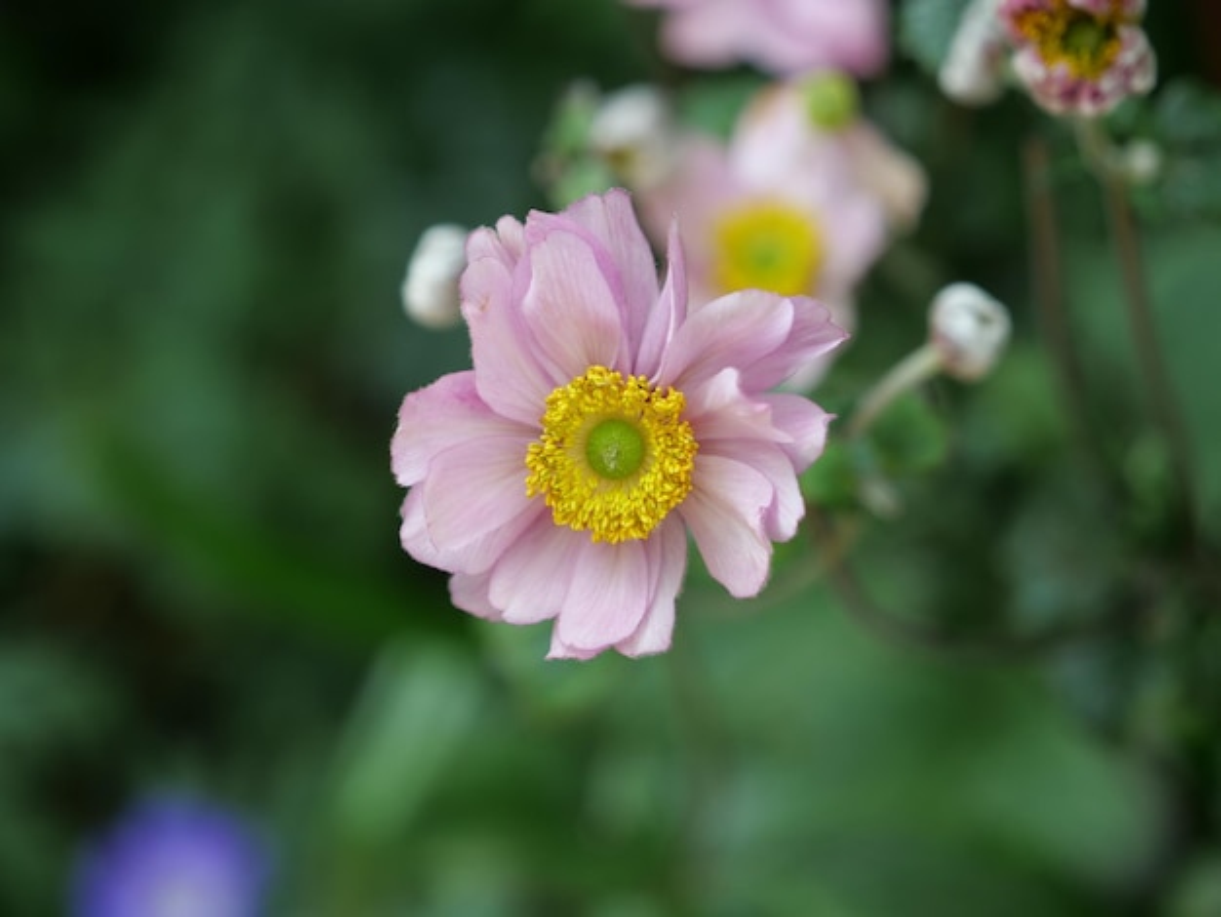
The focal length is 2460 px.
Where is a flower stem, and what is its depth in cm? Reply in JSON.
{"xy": [1140, 313], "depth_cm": 36.1}
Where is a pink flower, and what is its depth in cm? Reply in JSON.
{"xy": [605, 432], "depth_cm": 32.4}
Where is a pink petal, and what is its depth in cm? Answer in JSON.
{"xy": [502, 342], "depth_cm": 30.6}
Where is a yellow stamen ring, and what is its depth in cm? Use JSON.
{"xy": [611, 455], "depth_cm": 32.2}
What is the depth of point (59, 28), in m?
0.597
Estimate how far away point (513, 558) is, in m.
0.320
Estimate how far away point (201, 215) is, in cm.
57.0
